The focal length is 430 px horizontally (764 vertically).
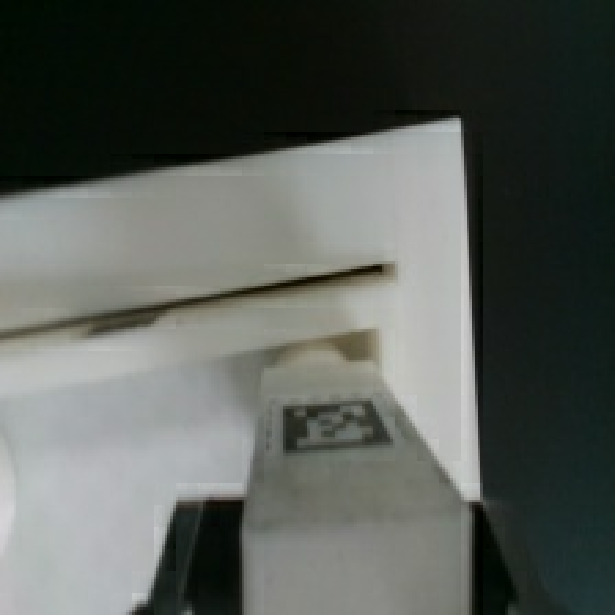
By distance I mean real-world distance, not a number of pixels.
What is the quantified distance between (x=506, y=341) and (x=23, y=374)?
0.151 m

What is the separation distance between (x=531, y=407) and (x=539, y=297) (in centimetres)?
2.1

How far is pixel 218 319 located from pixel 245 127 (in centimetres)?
4.4

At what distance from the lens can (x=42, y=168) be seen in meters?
0.146

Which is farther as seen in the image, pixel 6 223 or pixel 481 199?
pixel 481 199

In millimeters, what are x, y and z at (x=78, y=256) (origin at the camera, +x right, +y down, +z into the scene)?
(-65, -7, 120)

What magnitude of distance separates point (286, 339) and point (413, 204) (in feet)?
0.133

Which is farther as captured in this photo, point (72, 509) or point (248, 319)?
point (72, 509)

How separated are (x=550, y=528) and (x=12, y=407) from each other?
0.187 meters

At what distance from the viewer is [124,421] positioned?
14.8cm

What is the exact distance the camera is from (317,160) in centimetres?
11.8

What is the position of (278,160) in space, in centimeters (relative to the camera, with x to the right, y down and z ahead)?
(-0.9, -2.2, 11.8)

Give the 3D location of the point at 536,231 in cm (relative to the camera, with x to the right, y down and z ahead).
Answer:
(7.6, -1.3, 14.7)

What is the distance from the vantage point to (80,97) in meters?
0.145

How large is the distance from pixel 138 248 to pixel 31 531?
78 mm

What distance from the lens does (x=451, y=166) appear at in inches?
4.62

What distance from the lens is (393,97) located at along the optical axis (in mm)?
145

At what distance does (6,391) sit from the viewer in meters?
0.126

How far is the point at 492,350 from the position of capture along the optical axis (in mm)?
149

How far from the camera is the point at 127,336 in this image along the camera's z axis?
121mm
